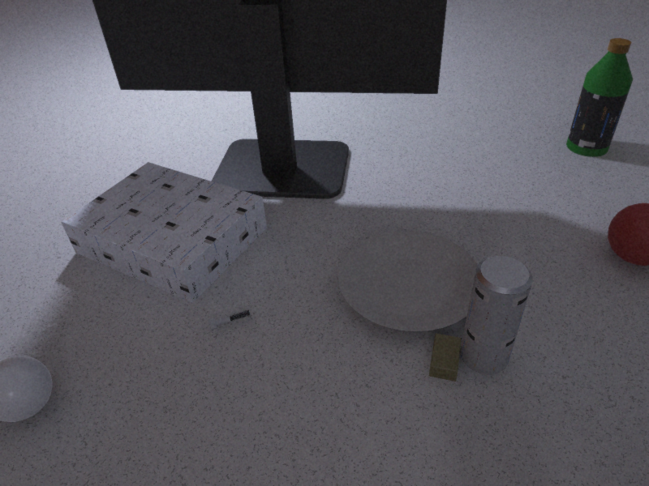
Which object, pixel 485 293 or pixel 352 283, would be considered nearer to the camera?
pixel 485 293

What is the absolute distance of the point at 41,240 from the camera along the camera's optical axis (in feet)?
2.60

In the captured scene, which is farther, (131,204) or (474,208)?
(474,208)

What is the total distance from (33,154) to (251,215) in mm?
527

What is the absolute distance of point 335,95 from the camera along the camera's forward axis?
1.12 m

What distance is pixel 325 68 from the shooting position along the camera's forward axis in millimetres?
781

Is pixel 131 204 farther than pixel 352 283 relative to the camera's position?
Yes

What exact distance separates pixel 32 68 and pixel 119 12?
713 millimetres

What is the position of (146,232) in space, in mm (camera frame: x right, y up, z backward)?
(-237, 14, -701)

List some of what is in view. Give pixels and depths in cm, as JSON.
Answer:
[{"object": "ball", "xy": [23, 387], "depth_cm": 52.7}, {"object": "monitor", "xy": [276, 67], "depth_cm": 76.2}, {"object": "block", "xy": [445, 357], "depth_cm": 57.3}, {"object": "bottle", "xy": [601, 102], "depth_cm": 83.5}]

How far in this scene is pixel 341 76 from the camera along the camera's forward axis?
78.5 cm

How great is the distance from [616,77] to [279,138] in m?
0.53

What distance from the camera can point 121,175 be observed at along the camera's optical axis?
0.92 metres

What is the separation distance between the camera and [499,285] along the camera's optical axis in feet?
1.62

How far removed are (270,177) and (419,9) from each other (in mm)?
343

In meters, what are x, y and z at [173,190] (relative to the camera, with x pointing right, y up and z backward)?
(-0.223, 0.077, -0.774)

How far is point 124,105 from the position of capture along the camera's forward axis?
44.61 inches

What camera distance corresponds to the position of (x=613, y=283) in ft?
2.20
